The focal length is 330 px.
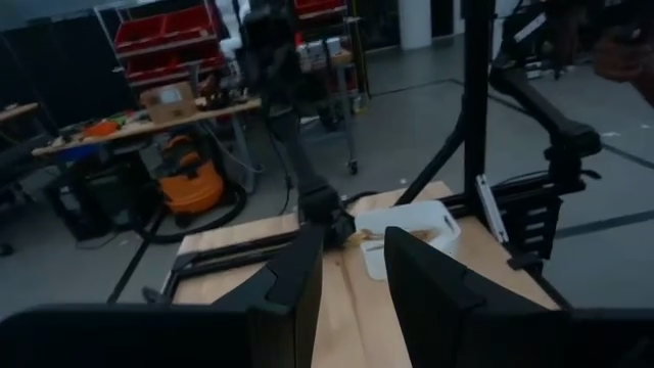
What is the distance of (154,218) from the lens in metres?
2.783

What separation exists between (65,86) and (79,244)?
2310mm

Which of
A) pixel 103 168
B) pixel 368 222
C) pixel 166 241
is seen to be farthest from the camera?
pixel 103 168

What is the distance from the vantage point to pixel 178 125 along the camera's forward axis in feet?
8.459

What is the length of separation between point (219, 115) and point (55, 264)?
1.702 m

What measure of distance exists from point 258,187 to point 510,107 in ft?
9.315

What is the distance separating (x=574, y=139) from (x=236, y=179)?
110.82 inches

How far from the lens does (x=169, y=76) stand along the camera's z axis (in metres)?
3.600

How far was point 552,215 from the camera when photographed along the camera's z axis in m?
0.809

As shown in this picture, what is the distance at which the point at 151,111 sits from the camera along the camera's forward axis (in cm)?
254.0

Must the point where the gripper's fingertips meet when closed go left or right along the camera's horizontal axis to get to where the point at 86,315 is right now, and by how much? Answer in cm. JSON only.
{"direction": "left", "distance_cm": 3.5}

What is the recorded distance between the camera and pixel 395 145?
10.735ft

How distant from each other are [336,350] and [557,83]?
15.376ft

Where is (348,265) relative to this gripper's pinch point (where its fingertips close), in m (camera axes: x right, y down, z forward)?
(0.034, 0.154, 0.621)

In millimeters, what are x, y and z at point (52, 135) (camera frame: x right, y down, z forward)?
(-2432, -454, 2877)

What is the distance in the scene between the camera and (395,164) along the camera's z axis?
2.947 meters

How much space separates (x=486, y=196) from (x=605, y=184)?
207.2cm

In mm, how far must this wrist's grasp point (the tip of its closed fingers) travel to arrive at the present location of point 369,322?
535

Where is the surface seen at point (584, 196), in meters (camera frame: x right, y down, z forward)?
(1.637, 0.063, 2.102)

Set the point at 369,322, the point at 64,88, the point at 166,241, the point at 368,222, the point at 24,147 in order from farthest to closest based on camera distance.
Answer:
the point at 64,88
the point at 24,147
the point at 166,241
the point at 368,222
the point at 369,322

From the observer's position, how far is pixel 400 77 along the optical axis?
5200mm

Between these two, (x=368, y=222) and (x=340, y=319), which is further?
(x=368, y=222)

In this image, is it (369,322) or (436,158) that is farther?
(436,158)

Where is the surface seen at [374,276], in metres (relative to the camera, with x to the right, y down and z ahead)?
(0.092, 0.182, 0.674)

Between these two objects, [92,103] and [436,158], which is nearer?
[436,158]

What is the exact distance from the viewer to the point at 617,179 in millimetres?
2199

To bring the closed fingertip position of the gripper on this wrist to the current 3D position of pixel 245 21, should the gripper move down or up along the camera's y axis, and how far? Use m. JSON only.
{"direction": "up", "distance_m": 0.261}
